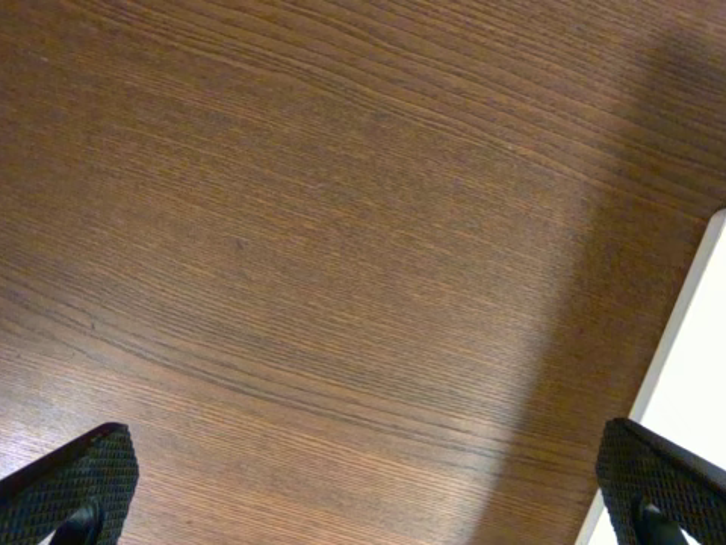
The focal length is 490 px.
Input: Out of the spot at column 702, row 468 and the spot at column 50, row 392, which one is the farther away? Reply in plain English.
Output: Of the spot at column 702, row 468 and the spot at column 50, row 392, the one sitting further away is the spot at column 50, row 392.
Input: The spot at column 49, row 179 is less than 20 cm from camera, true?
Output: No
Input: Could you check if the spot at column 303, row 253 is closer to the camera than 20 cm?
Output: No
